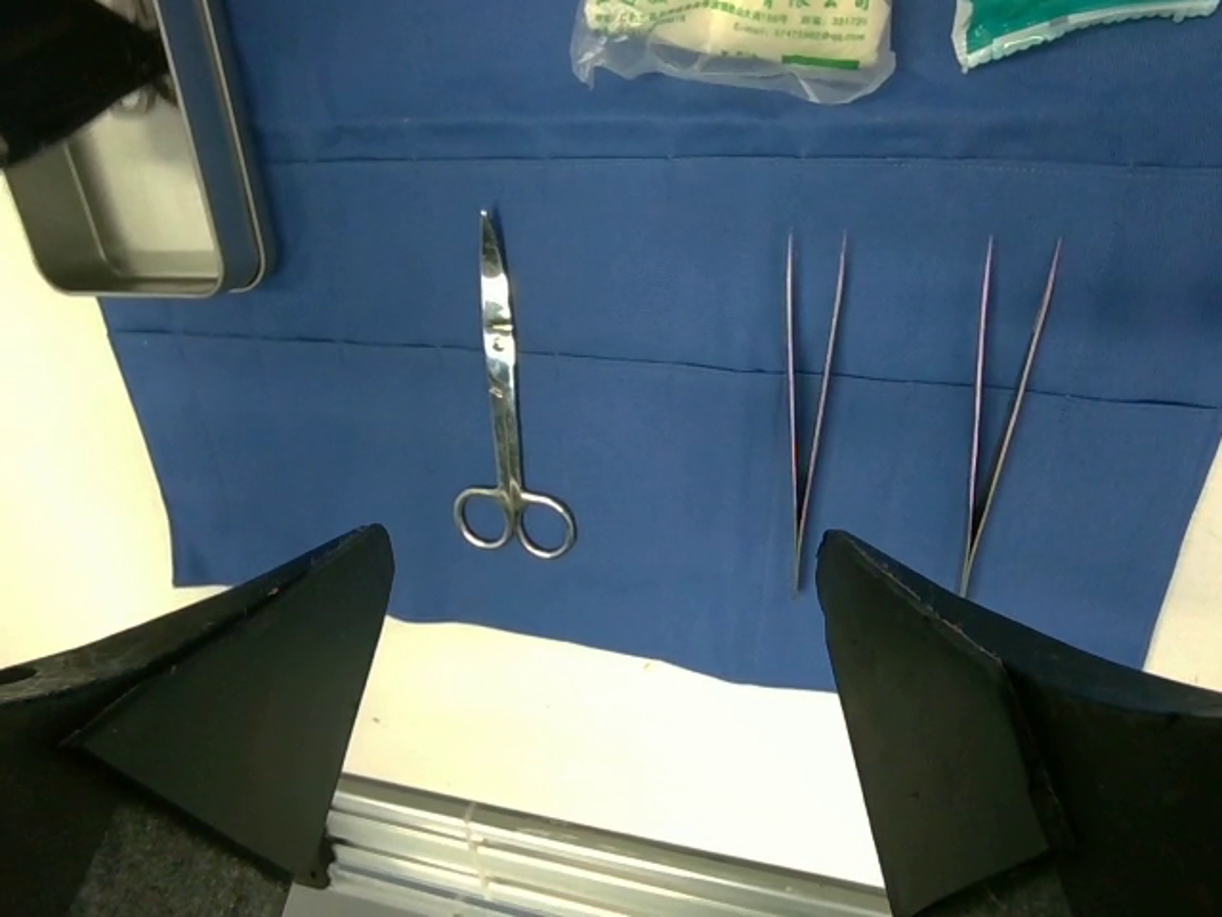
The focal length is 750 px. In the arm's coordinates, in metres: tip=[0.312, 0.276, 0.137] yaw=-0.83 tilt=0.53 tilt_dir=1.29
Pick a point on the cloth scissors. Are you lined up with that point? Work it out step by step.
Cloth scissors: at (503, 383)
Spot straight below the gripper: (719, 368)
Offset right in the image ≈ -0.081 m
Offset up in the image ≈ -0.013 m
Image right, in the arm's axes = (cos(yaw), sin(yaw)) = (cos(-0.83), sin(-0.83)) = (0.675, -0.738)
Image up, in the arm's axes = (-sin(yaw), cos(yaw)) = (0.738, 0.675)
Move = offset right × image right + offset up × image up = -0.081 × (0.675, -0.738) + (-0.013) × (0.738, 0.675) = (-0.064, 0.051) m
Goal = tip + move = (0.312, 0.276) + (-0.064, 0.051) = (0.248, 0.327) m
Length of the move = √((-0.064)² + 0.051²) = 0.082 m
Lined up (within 0.02 m)? 0.082 ≥ 0.02, so no
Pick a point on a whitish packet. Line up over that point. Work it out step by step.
Whitish packet: at (736, 39)
Spot straight below the gripper: (719, 368)
Offset right in the image ≈ 0.003 m
Offset up in the image ≈ 0.098 m
Image right, in the arm's axes = (cos(yaw), sin(yaw)) = (cos(-0.83), sin(-0.83)) = (0.675, -0.738)
Image up, in the arm's axes = (-sin(yaw), cos(yaw)) = (0.738, 0.675)
Move = offset right × image right + offset up × image up = 0.003 × (0.675, -0.738) + 0.098 × (0.738, 0.675) = (0.074, 0.064) m
Goal = tip + move = (0.312, 0.276) + (0.074, 0.064) = (0.386, 0.340) m
Length of the move = √(0.074² + 0.064²) = 0.098 m
Lined up already (within 0.02 m)? 0.098 ≥ 0.02, so no
